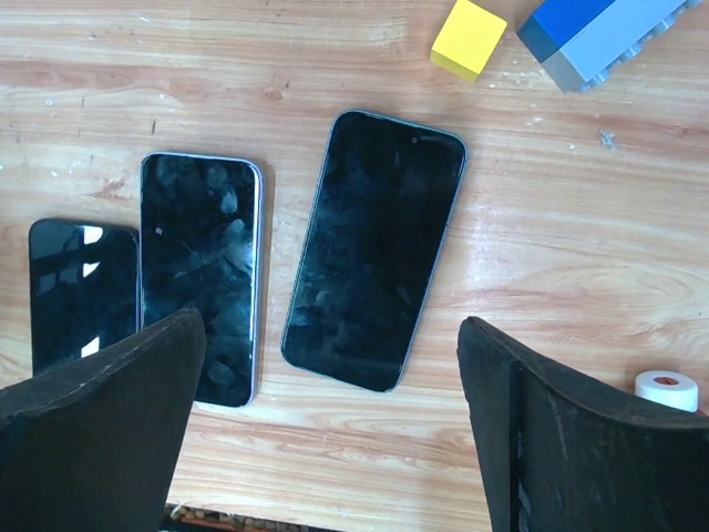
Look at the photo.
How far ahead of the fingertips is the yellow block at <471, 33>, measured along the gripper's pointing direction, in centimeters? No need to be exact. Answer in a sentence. To be level with the yellow block at <471, 33>, the gripper must still advance 13 cm.
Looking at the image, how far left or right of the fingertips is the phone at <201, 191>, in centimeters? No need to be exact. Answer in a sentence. To line the gripper up with the phone at <201, 191>, it needs to move 7 cm left.
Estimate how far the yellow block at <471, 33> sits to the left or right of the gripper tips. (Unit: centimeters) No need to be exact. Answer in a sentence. Taken left-right from the claw, the yellow block at <471, 33> is located 6 cm right.
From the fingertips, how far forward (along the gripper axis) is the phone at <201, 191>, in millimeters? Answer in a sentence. Ignoring sideways offset, the phone at <201, 191> is ahead of the fingertips along the tool axis by 114 mm.
